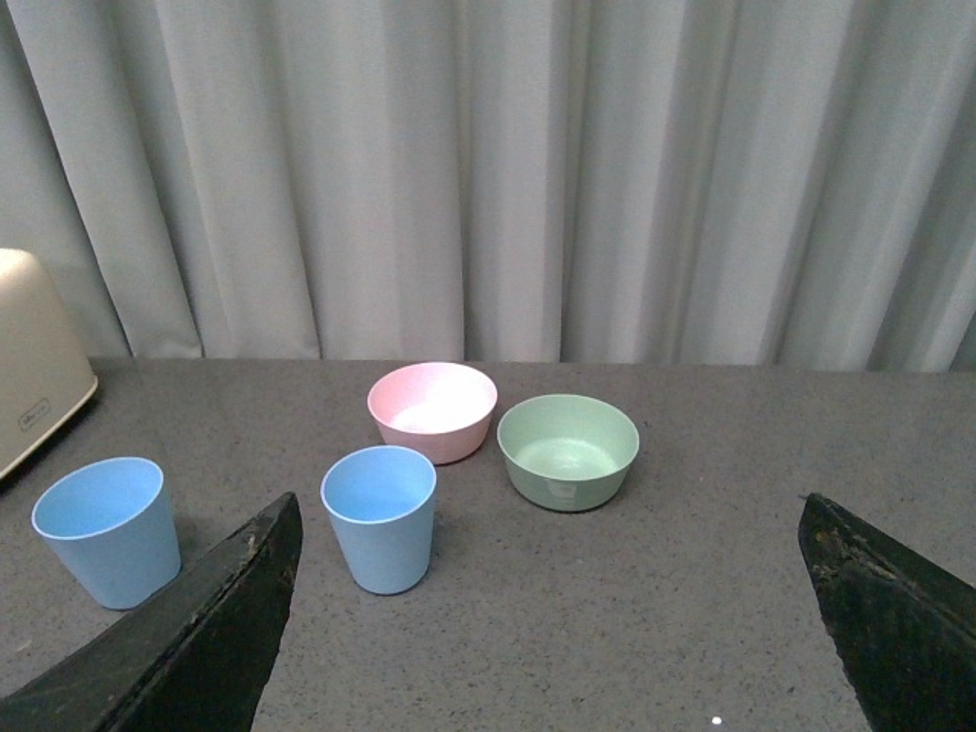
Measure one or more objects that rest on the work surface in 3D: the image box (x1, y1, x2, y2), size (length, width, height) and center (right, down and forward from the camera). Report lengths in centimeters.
- blue cup: [320, 445, 436, 595]; [7.8, 7.5, 8.1]; [-7.2, 11.3, 42.8] cm

